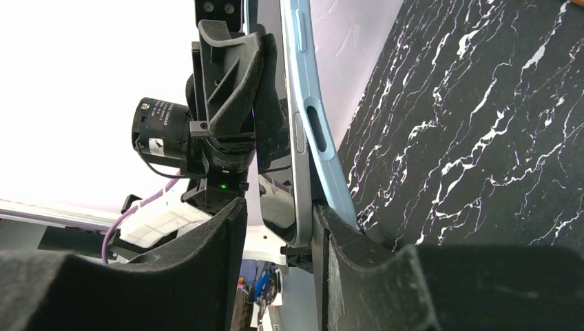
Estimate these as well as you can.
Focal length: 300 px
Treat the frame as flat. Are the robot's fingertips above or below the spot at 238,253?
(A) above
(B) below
A
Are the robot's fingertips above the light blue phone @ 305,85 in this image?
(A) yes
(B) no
B
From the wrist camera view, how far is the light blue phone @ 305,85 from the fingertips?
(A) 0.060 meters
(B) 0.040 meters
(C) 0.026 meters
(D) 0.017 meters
A
